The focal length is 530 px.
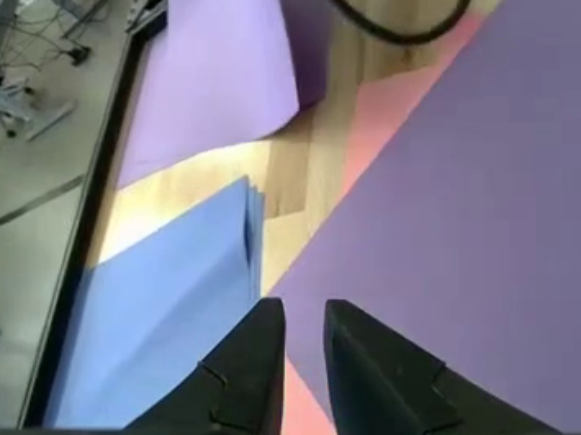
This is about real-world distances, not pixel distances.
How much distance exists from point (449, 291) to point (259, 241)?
6.33 inches

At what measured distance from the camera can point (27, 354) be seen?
8.733 ft

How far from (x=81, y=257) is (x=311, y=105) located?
0.329 metres

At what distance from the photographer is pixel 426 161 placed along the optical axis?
332 millimetres

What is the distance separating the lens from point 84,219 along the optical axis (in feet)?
1.976

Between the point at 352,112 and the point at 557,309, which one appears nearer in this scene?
the point at 557,309

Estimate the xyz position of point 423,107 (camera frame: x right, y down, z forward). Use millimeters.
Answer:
(85, -71, 352)

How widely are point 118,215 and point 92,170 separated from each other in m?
0.087

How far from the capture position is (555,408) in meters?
0.235

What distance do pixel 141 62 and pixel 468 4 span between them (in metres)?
0.467

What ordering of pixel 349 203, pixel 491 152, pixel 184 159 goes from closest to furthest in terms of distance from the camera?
1. pixel 491 152
2. pixel 349 203
3. pixel 184 159

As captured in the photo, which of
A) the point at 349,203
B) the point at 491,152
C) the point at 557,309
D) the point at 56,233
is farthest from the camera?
the point at 56,233

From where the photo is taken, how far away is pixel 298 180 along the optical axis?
0.404 meters

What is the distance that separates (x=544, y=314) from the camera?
0.254 m

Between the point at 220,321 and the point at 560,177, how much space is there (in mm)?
246

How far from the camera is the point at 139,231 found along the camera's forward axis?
20.90 inches

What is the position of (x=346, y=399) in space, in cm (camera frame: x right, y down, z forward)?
(0.9, 3.0, 8.8)

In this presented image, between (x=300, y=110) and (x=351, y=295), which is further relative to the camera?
(x=300, y=110)

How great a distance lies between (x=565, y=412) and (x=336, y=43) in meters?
0.317

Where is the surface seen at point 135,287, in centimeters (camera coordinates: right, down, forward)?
(-14.9, 6.6, 49.5)

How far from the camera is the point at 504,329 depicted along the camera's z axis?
0.861 ft

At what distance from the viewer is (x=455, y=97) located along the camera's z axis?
338 millimetres
